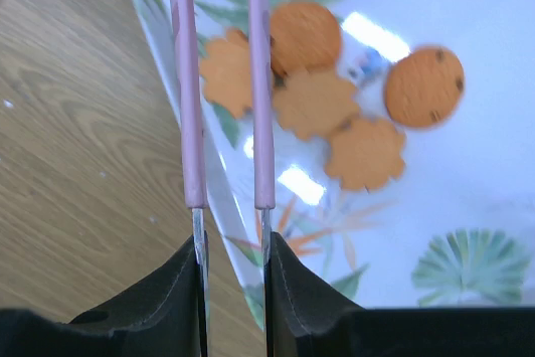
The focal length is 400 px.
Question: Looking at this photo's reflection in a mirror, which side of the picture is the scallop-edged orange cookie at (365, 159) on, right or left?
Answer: left

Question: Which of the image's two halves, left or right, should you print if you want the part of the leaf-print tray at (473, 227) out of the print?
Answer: left

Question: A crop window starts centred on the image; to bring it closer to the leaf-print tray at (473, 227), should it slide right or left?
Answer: right

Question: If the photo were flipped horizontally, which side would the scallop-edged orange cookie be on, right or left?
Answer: left

